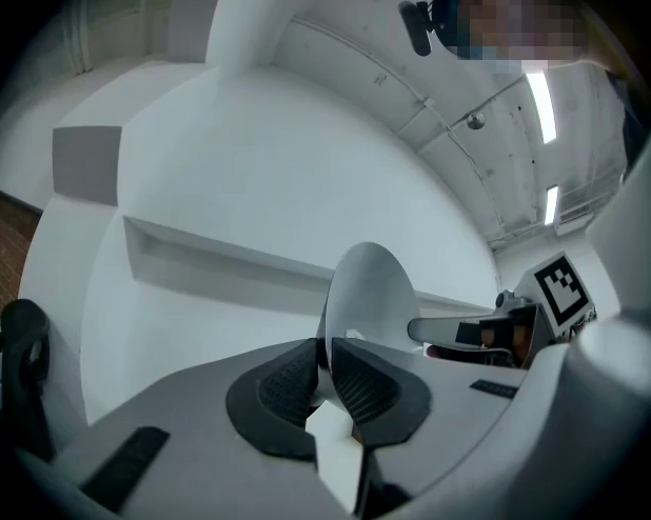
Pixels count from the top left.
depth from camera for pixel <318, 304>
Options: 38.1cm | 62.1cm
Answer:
62.1cm
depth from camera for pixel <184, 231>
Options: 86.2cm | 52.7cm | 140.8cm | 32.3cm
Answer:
32.3cm
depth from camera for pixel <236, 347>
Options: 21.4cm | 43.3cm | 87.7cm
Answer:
43.3cm
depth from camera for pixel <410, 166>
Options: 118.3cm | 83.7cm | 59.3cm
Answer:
118.3cm
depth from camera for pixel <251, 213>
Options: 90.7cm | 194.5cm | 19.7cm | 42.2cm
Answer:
42.2cm
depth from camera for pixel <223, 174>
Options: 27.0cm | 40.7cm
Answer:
40.7cm
